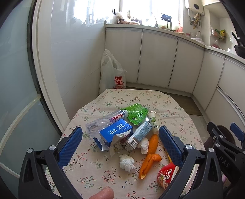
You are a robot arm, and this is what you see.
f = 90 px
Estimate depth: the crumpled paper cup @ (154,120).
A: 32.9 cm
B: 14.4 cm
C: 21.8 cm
A
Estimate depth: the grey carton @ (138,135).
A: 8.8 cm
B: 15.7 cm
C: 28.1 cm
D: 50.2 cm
C
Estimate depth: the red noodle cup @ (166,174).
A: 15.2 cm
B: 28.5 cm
A
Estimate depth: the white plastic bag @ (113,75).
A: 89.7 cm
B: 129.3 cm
A
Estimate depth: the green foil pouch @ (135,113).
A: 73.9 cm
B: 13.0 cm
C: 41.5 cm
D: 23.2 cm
C
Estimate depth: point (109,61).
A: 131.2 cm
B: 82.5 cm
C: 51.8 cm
B
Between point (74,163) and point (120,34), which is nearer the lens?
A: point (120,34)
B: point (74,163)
B
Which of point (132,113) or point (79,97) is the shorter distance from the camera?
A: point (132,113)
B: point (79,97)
A
